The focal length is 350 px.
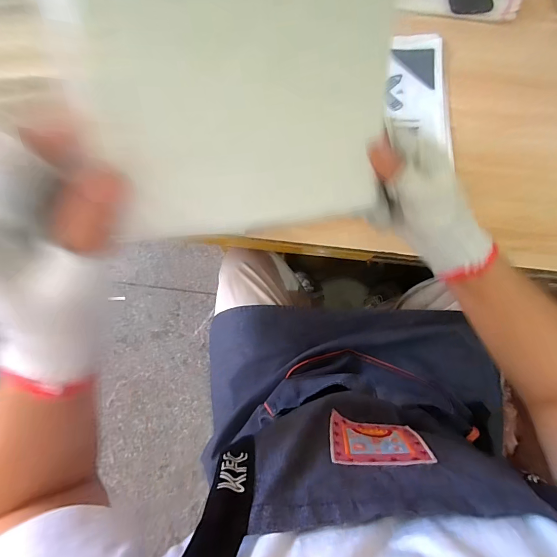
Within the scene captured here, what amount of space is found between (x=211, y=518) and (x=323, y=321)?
413 mm

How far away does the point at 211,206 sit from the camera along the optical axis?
687 millimetres

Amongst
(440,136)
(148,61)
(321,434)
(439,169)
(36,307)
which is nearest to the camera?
(36,307)

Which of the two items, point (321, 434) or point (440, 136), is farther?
point (440, 136)

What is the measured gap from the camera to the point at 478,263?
27.3 cm

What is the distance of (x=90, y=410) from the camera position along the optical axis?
30.5 cm

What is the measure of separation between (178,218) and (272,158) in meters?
0.222

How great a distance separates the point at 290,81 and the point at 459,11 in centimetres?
31.9

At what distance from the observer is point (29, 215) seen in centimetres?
15.4

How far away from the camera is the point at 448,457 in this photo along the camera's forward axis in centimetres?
26.3

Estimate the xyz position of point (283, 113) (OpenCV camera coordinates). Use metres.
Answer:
(0.013, -0.321, 0.680)

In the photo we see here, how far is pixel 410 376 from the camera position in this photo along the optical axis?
0.534 meters

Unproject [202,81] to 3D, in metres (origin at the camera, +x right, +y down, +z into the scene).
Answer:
(-0.134, -0.359, 0.652)

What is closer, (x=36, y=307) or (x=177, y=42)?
(x=36, y=307)

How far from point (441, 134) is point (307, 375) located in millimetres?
437

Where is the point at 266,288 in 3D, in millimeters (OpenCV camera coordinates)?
(-17, 17, 619)

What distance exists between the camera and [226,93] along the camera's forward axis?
66.4cm

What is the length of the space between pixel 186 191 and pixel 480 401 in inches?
24.10

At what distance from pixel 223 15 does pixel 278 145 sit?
0.227 meters

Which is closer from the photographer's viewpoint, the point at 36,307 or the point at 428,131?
the point at 36,307

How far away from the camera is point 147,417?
1.297 metres

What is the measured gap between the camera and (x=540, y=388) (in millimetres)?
300

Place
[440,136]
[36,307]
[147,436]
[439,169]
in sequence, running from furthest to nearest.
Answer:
[147,436], [440,136], [439,169], [36,307]
